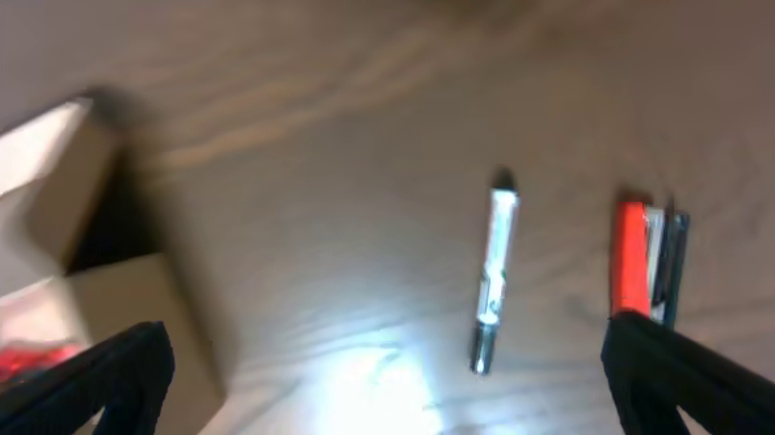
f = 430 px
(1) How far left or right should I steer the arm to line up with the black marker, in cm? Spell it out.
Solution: Right: eight centimetres
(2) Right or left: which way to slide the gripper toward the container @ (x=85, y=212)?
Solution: Left
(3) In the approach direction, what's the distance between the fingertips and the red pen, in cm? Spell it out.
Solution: Sixteen centimetres
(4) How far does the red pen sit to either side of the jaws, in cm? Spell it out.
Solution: Right: sixteen centimetres
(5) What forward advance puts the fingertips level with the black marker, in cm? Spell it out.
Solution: Eighteen centimetres
